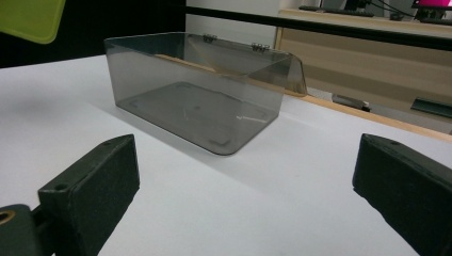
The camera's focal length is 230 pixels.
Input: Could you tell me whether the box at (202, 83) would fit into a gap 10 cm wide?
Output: No.
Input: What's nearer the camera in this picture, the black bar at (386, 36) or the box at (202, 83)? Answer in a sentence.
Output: The nearer to the camera, of the black bar at (386, 36) and the box at (202, 83), is the box.
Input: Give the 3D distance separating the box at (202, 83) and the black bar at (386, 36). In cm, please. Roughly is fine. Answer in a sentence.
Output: Between the box at (202, 83) and the black bar at (386, 36), the distance is 99 cm.
